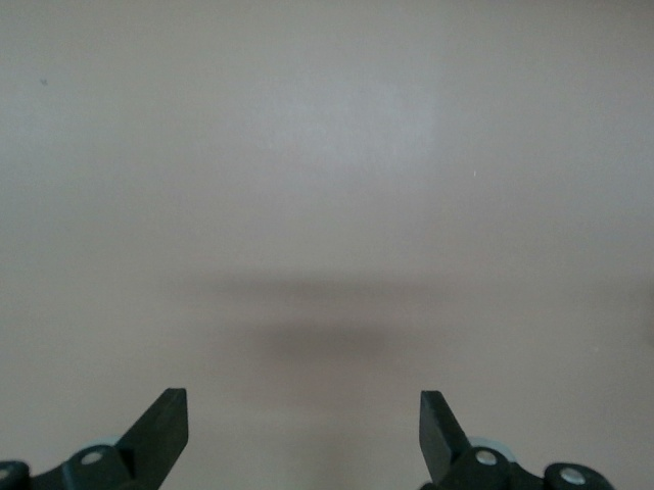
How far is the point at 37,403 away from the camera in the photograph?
59.2cm

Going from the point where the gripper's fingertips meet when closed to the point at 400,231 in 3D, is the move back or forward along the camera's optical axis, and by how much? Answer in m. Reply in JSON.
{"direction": "forward", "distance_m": 0.379}

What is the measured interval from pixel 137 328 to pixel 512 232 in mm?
548

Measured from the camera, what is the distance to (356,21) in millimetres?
505

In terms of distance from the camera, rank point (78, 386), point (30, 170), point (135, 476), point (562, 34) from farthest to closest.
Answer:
point (78, 386), point (30, 170), point (562, 34), point (135, 476)

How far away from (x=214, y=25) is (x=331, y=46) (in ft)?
0.508

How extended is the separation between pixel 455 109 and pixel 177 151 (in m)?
0.375

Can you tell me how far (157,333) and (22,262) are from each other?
21.5 centimetres

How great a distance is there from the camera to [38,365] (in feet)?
1.915

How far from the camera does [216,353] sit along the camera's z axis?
57.5 cm

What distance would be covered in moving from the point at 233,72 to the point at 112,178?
219 mm

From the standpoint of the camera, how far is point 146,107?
0.526 m

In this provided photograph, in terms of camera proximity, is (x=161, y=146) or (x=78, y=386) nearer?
(x=161, y=146)

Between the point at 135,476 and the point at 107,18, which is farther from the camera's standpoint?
the point at 107,18

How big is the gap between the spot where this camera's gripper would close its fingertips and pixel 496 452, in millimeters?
79

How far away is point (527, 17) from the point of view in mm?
500

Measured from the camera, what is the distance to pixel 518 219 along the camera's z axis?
53.7cm

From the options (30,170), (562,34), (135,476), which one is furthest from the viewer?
(30,170)

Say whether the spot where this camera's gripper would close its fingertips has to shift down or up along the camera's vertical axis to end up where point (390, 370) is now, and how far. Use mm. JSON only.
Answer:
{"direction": "down", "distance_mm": 112}

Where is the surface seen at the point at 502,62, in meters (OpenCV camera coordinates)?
(0.223, -0.242, 0.509)

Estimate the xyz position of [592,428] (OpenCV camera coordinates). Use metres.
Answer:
(0.385, 0.263, 0.577)

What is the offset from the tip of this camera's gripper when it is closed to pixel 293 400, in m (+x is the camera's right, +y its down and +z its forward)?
(-0.043, 0.161, 0.418)

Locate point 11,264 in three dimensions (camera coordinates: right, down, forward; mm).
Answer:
(-456, 22, 562)

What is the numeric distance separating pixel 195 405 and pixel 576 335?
0.563 meters

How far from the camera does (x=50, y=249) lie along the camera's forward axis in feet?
1.828

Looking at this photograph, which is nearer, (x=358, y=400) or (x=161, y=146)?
(x=161, y=146)

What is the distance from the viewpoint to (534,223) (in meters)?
0.537
